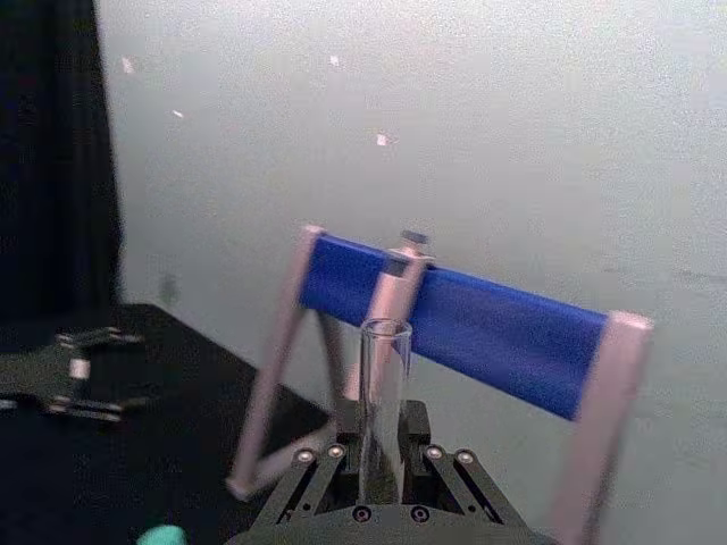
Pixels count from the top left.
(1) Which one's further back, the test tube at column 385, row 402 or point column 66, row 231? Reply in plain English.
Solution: My answer is point column 66, row 231.
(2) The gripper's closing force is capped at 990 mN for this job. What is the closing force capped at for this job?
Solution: 990 mN
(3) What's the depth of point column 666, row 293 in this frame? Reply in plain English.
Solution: Point column 666, row 293 sits about 34.0 centimeters away.
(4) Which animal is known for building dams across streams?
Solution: The beaver
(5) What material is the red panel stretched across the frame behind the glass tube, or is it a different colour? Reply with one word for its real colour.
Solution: Blue
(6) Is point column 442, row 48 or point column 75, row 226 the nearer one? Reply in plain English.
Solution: That's point column 442, row 48.
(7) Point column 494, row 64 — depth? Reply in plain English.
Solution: Around 39.7 centimeters.
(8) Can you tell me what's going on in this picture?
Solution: A dark gripper holds a clear glass tube upright in front of a pale frame with a coloured band across it, beside a black surface and a plain light wall.
